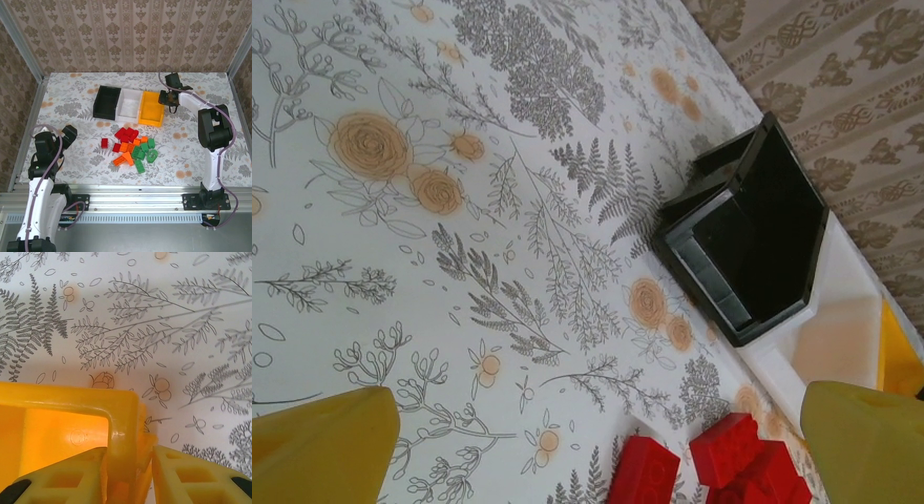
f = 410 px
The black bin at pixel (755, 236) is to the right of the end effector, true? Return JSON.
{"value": true}
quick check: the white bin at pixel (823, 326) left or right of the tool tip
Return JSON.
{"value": "right"}
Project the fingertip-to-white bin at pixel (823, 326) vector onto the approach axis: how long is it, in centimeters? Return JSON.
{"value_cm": 29.1}
